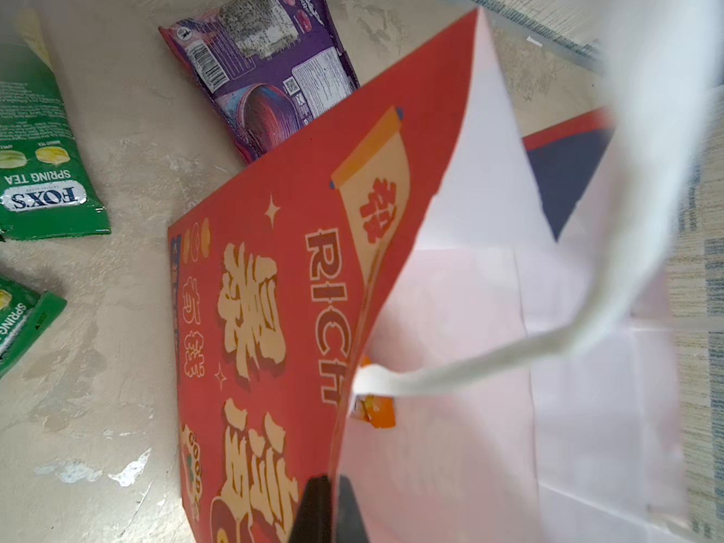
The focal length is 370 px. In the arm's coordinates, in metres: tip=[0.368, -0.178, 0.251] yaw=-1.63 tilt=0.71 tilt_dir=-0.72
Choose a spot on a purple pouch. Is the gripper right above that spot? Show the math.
Purple pouch: pixel (262, 55)
Spot straight below the gripper: (296, 473)
Error right in the picture ≈ 0.047 m, after correcting for the viewing angle (in raw pixels, the point is left of the landing spot)
Error up in the picture ≈ 0.253 m
Picture right, in the arm's axes = (cos(yaw), sin(yaw)) = (cos(-1.63), sin(-1.63)) = (-0.059, -0.998)
Picture up, in the arm's axes = (-sin(yaw), cos(yaw)) = (0.998, -0.059)
Move = error right × picture right + error up × picture up = 0.047 × (-0.059, -0.998) + 0.253 × (0.998, -0.059) = (0.250, -0.062) m
Goal = tip + move = (0.368, -0.178) + (0.250, -0.062) = (0.618, -0.240) m
Distance to move = √(0.250² + (-0.062)²) = 0.258 m
Lined up (within 0.02 m)? 0.258 ≥ 0.02, so no
